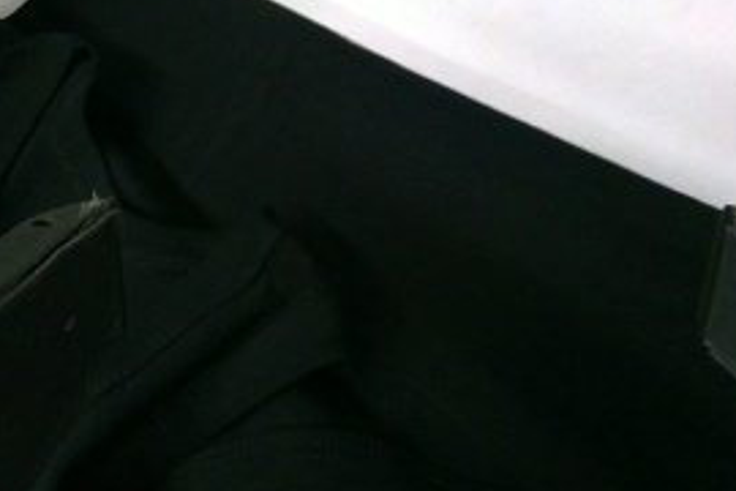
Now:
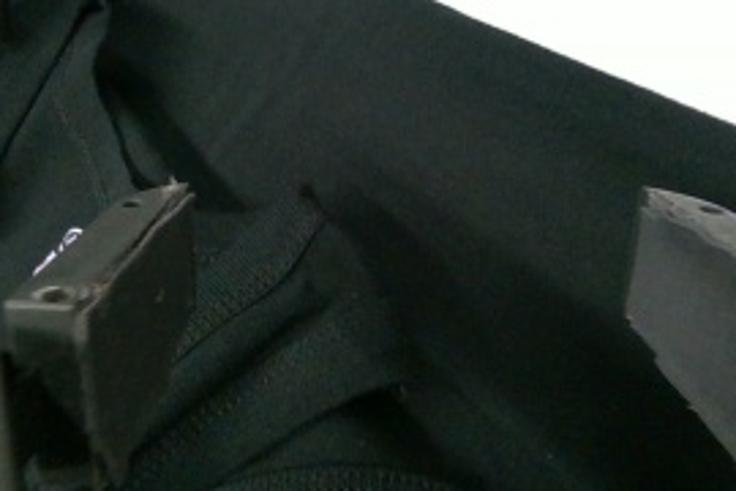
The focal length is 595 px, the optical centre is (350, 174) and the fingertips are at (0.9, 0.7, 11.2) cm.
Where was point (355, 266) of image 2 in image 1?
[308, 270]
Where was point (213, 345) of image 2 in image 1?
[195, 334]
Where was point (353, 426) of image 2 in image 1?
[306, 398]
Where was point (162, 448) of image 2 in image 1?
[152, 422]
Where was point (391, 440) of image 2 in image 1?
[340, 406]
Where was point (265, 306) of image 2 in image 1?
[237, 304]
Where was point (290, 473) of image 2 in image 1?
[256, 436]
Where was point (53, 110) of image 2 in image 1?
[47, 145]
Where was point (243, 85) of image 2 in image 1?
[215, 123]
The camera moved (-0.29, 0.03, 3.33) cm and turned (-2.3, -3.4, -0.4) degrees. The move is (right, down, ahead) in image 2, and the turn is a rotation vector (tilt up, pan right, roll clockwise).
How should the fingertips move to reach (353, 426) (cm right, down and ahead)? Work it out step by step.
Match in image 1: (306, 398)
Lens distortion: small
Without the rotation = (306, 398) rotated by (2.3, 3.4, 0.4) degrees = (340, 370)
Parallax in y = 370 - 426 = -56 px
Pixels from centre = 370 - 174 = 196 px
Depth = (focal length * move down - pixels from centre * move ahead) / parallax = (595 * 0.03 - 196 * 3.33) / (-56) = (17.85 - 652.68) / (-56) = -634.83 / (-56) = 11.3 cm
Right of the camera = (x - centre x) * depth / focal length = (353 - 350) * 11.3 / 595 = 0.1 cm
Down from the camera = (y - centre y) * depth / focal length = (426 - 174) * 11.3 / 595 = 4.8 cm
Offset = (right, down, depth) - fingertips = (0.1, 4.8, 11.3) - (0.9, 0.7, 11.2) = (-0.8, 4.1, 0.1) cm
Would the fingertips close on that exact spot? no
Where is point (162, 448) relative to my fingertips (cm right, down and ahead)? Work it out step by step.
Match in image 1: (152, 422)
Lens distortion: small
Without the rotation = (152, 422) rotated by (2.3, 3.4, 0.4) degrees = (192, 389)
Parallax in y = 389 - 448 = -59 px
Pixels from centre = 389 - 174 = 215 px
Depth = (focal length * move down - pixels from centre * move ahead) / parallax = (595 * 0.03 - 215 * 3.33) / (-59) = (17.85 - 715.95) / (-59) = -698.1 / (-59) = 11.8 cm
Right of the camera = (x - centre x) * depth / focal length = (162 - 350) * 11.8 / 595 = -3.7 cm
Down from the camera = (y - centre y) * depth / focal length = (448 - 174) * 11.8 / 595 = 5.4 cm
Offset = (right, down, depth) - fingertips = (-3.7, 5.4, 11.8) - (0.9, 0.7, 11.2) = (-4.6, 4.7, 0.6) cm
Would the fingertips close on that exact spot? no
